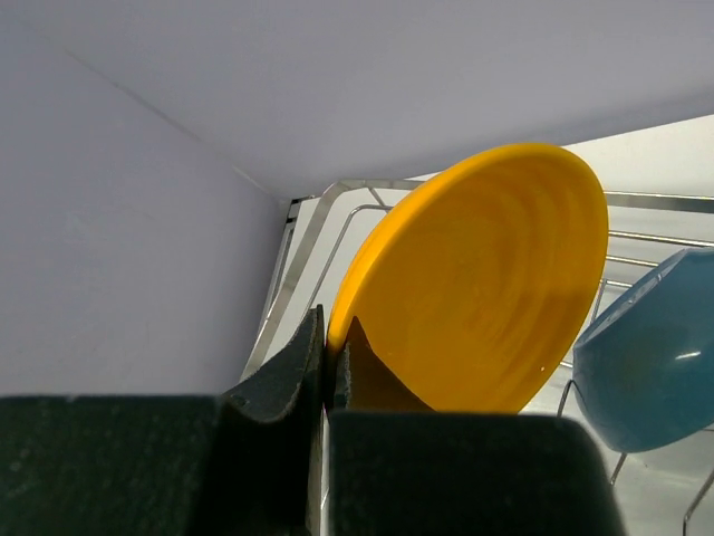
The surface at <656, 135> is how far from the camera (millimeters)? 334 mm
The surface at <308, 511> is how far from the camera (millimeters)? 75 mm
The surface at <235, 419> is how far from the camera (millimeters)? 40 mm
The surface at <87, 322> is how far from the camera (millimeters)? 424 mm
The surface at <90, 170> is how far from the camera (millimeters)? 433 mm
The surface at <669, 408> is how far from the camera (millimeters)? 169 mm
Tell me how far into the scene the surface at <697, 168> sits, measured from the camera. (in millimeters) 308 mm
